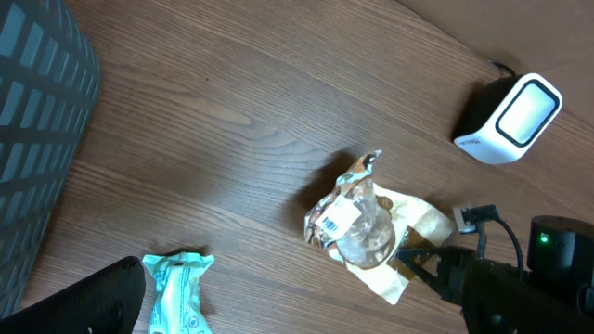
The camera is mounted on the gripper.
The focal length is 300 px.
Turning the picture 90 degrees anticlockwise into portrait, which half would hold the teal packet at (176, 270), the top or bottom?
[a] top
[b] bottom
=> b
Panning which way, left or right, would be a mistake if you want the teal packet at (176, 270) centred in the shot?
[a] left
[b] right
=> b
